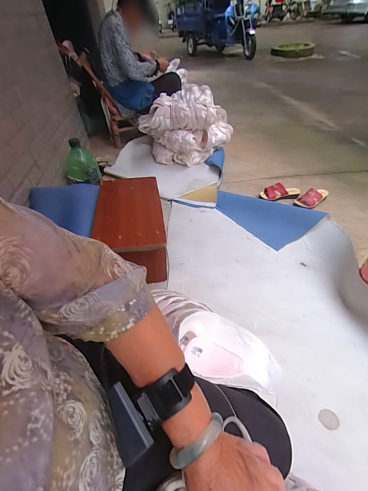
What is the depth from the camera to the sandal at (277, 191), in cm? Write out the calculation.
Edge pixels: (259, 194), (300, 190)
Real size parallel to the image plane ≈ 22.7 cm
Apparent size = √((300 - 259)² + (194 - 190)²) = 41 px
Focal length ≈ 250 px
Depth = focal length × real size / apparent size = 250 × 22.7 / 41 = 138.4 cm
